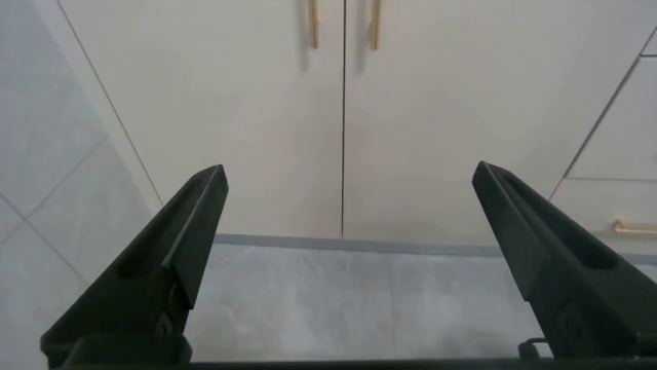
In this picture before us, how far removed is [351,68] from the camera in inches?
16.89

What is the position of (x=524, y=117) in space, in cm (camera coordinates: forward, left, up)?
(45.6, -26.9, 9.5)

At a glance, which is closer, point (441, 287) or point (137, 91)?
point (137, 91)

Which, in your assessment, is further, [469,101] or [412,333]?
[412,333]

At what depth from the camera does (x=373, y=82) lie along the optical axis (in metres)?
0.44

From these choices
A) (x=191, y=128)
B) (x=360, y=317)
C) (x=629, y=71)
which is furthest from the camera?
(x=360, y=317)

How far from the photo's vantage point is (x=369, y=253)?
781 mm

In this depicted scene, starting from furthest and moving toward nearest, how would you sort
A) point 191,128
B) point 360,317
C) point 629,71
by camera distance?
point 360,317 > point 191,128 > point 629,71

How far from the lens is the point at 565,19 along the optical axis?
0.38 metres

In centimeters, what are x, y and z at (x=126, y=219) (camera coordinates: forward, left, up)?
(64.0, 38.3, -6.2)

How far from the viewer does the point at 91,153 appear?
54.9 centimetres

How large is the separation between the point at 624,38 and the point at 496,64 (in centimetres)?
13.8

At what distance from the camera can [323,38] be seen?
40.7cm

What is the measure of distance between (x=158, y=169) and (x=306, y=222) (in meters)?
0.30

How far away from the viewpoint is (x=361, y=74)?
433 millimetres

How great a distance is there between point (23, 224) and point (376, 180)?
51.2cm

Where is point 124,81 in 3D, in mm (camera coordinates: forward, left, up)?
(492, 298, 155)

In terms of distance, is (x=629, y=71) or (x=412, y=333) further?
(x=412, y=333)

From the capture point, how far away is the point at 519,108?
448 millimetres

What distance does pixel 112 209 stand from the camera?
23.65 inches

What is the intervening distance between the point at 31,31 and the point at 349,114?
432 mm

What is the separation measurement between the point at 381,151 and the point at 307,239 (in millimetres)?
334

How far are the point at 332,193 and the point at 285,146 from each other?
0.433 ft
